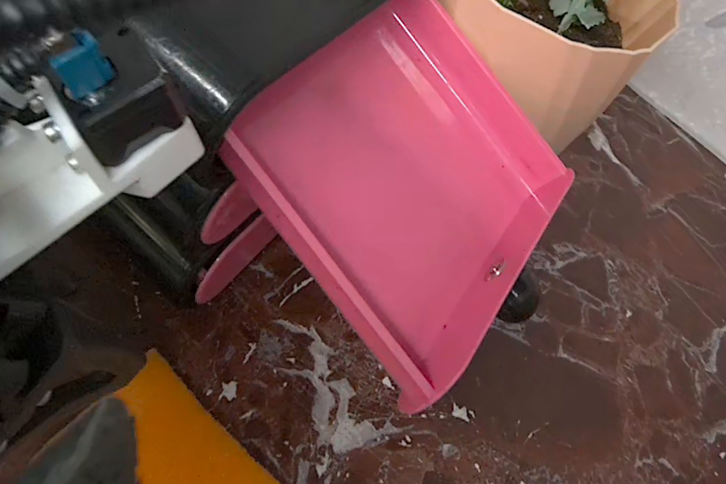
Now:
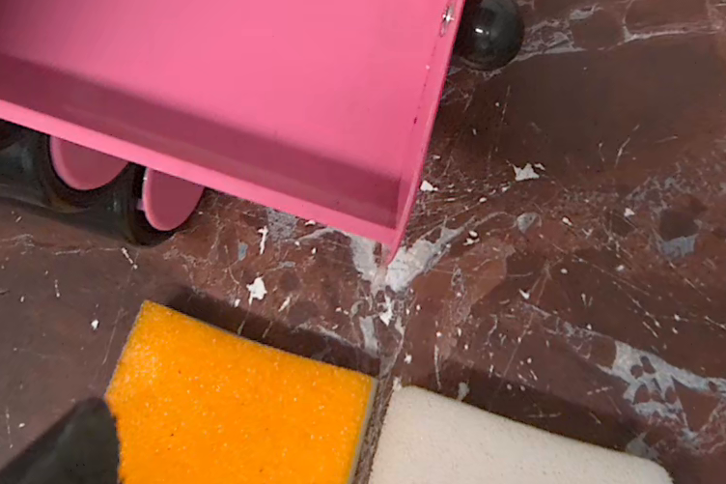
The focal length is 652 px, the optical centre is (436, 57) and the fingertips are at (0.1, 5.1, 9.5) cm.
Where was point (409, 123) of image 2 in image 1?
[439, 327]
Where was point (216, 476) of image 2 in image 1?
out of view
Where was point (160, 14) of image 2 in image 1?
[339, 164]
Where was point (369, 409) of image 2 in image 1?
out of view
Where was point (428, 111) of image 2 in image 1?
[468, 329]
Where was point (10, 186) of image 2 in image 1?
[166, 208]
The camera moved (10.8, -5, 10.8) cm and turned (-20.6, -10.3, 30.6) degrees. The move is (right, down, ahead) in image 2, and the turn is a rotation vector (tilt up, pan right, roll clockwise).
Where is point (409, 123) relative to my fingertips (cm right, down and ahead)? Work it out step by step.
Same point in image 1: (439, 327)
Lens distortion: small
Corrected for the turn = (439, 327) rotated by (20.6, 10.3, -30.6) degrees = (622, 25)
Disparity in x = 622 - 409 = 213 px
Pixels from centre = 622 - 436 = 186 px
Depth = (focal length · move right - pixels from centre · move ahead) / disparity = (652 · 10.8 - 186 · 10.8) / 213 = (7041.6 - 2008.8) / 213 = 5032.8 / 213 = 23.6 cm
Right of the camera ≈ -1.0 cm
Down from the camera ≈ 2.2 cm
Offset = (right, down, depth) - fingertips = (-1.0, 2.2, 23.6) - (0.1, 5.1, 9.5) = (-1.1, -2.9, 14.1) cm
Between the fingers? no
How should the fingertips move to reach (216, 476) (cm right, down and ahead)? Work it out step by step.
Same point in image 1: out of view, so can't triangulate
Depth by eye ≈ 26.6 cm
Right of the camera ≈ -9.0 cm
Down from the camera ≈ 16.0 cm
Offset = (right, down, depth) - fingertips = (-9.0, 16.0, 26.6) - (0.1, 5.1, 9.5) = (-9.1, 10.9, 17.1) cm
Between the fingers? no
